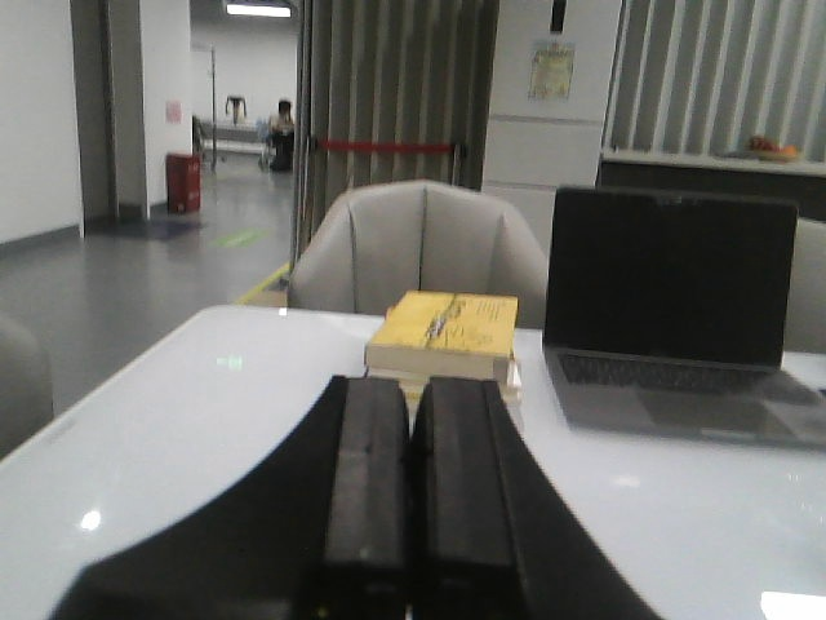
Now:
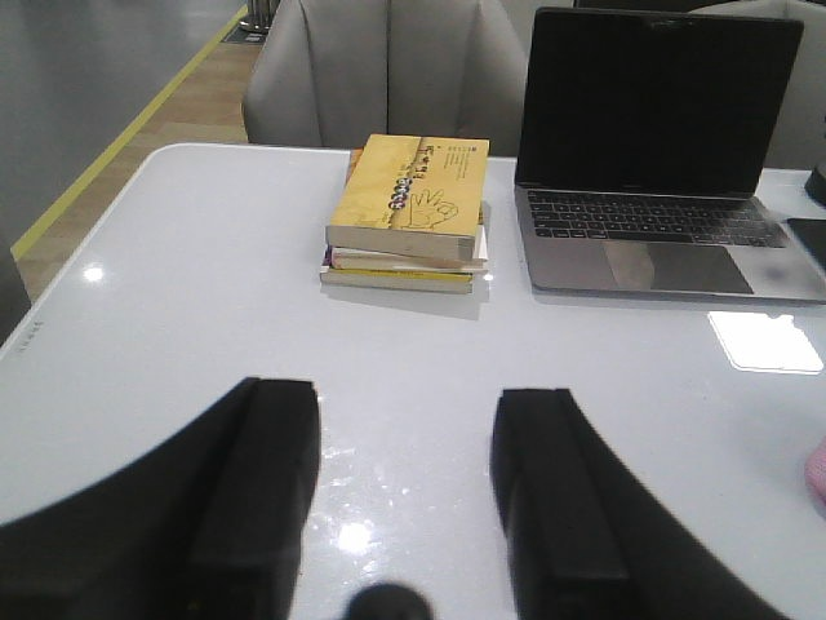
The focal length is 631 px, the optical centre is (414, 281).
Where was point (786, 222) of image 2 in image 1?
[819, 390]
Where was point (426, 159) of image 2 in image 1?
[460, 307]
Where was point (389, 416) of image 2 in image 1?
hidden
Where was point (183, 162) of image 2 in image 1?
[230, 317]
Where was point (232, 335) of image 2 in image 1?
[263, 439]
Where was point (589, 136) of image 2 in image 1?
[612, 302]
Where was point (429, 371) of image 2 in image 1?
hidden
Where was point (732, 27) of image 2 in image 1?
[733, 211]
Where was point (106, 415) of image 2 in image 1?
[125, 493]
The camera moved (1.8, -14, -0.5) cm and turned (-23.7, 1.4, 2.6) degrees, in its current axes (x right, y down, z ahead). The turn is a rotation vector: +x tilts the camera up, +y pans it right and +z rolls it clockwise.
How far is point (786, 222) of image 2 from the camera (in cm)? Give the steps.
Match in image 1: (819, 390)
Lens distortion: small
Corrected for the turn = (819, 390) rotated by (23.7, -1.4, -2.6) degrees = (804, 107)
Disparity in y = 107 - 222 = -115 px
Pixels from centre = 107 - 281 = -174 px
Depth = (focal length × move down - pixels from centre × move ahead) / disparity = (631 × (-14) - (-174) × (-0.5)) / (-115) = (-8834 - 87) / (-115) = -8921 / (-115) = 77.6 cm
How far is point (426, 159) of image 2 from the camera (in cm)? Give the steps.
Match in image 1: (460, 307)
Lens distortion: small
Corrected for the turn = (460, 307) rotated by (23.7, -1.4, -2.6) degrees = (442, 33)
Disparity in y = 33 - 159 = -126 px
Pixels from centre = 33 - 281 = -248 px
Depth = (focal length × move down - pixels from centre × move ahead) / disparity = (631 × (-14) - (-248) × (-0.5)) / (-126) = (-8834 - 124) / (-126) = -8958 / (-126) = 71.1 cm
